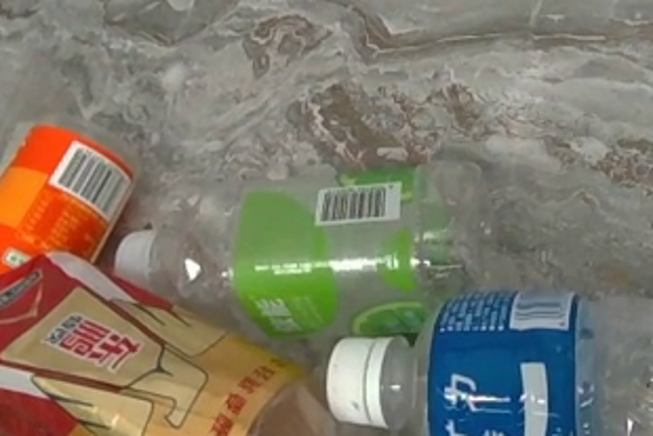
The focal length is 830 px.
Prompt: Looking from the camera, should the label 'the blue-labelled bottle at pixel 561,397 is on the left of the white-capped bottle at pixel 331,255' be rejected?
Response: Yes

Prompt: Suppose a sheet of paper hides the photo's left half. Would most of the blue-labelled bottle at pixel 561,397 be hidden?
Response: No

Prompt: Going from the top of the image toward the bottom, which do you get to later: the white-capped bottle at pixel 331,255 or the blue-labelled bottle at pixel 561,397?
Response: The blue-labelled bottle

